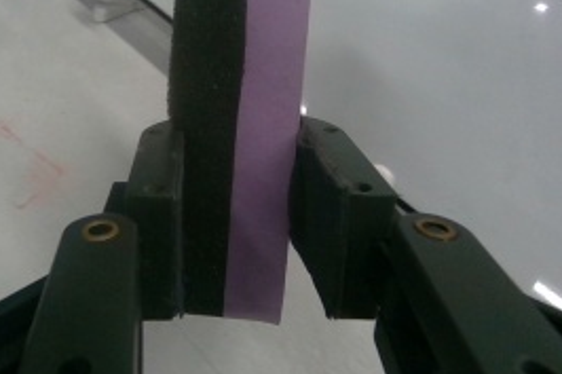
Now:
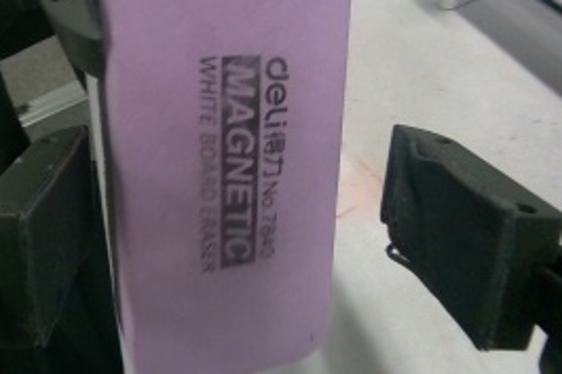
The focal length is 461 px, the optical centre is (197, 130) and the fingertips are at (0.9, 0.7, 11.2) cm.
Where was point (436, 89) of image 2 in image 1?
[97, 89]
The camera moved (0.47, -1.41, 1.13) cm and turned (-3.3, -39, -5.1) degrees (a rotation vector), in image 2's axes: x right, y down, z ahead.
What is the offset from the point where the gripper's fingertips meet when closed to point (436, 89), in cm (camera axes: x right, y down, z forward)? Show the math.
Match in image 1: (97, 89)
Lens distortion: small
With the camera's turn undone = (97, 89) rotated by (3.3, 39, 5.1) degrees = (436, 61)
Parallax in y = 61 - 89 = -28 px
Pixels from centre = 61 - 130 = -69 px
Depth = (focal length * move down - pixels from centre * move ahead) / parallax = (461 * (-1.41) - (-69) * 1.13) / (-28) = (-650.01 - (-77.97)) / (-28) = -572.04 / (-28) = 20.4 cm
Right of the camera = (x - centre x) * depth / focal length = (436 - 197) * 20.4 / 461 = 10.6 cm
Down from the camera = (y - centre y) * depth / focal length = (89 - 130) * 20.4 / 461 = -1.8 cm
From the fingertips = (right, down, depth) - fingertips = (10.6, -1.8, 20.4) - (0.9, 0.7, 11.2) = (9.7, -2.5, 9.2) cm
Would the fingertips close on that exact spot? no
